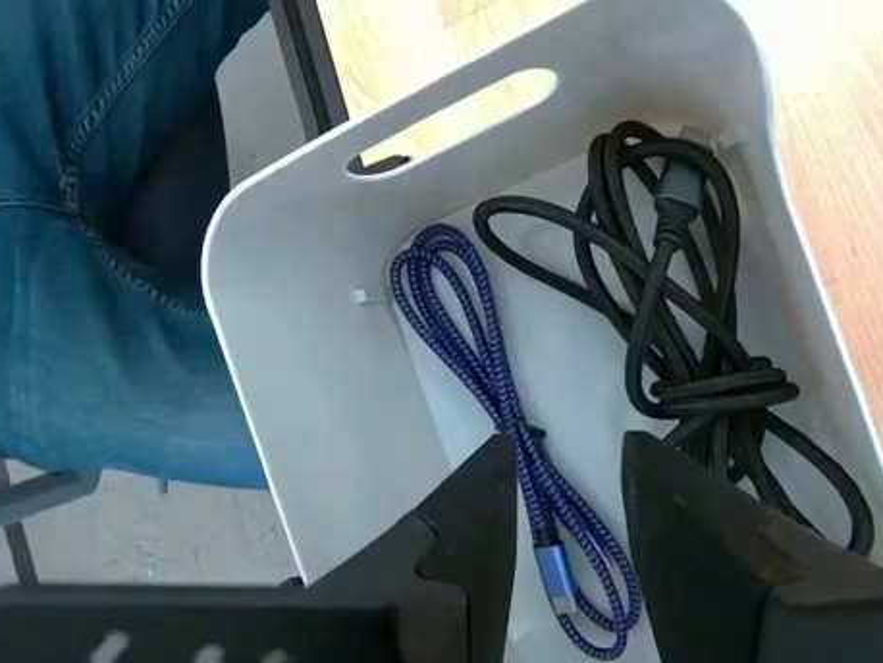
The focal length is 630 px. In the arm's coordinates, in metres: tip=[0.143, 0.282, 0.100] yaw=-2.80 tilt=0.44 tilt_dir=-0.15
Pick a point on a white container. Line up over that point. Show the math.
White container: pixel (369, 423)
Spot straight below the gripper: (631, 393)
Error right in the image ~ -0.081 m
Error up in the image ~ -0.017 m
Image right, in the arm's axes = (cos(yaw), sin(yaw)) = (cos(-2.80), sin(-2.80)) = (-0.942, -0.335)
Image up, in the arm's axes = (-sin(yaw), cos(yaw)) = (0.335, -0.942)
Move = error right * image right + error up * image up = -0.081 * (-0.942, -0.335) + (-0.017) * (0.335, -0.942) = (0.071, 0.043) m
Goal = tip + move = (0.143, 0.282) + (0.071, 0.043) = (0.214, 0.325) m
Length of the move = sqrt(0.071**2 + 0.043**2) = 0.083 m
Lined up before moving (within 0.02 m)? 0.083 >= 0.02, so no
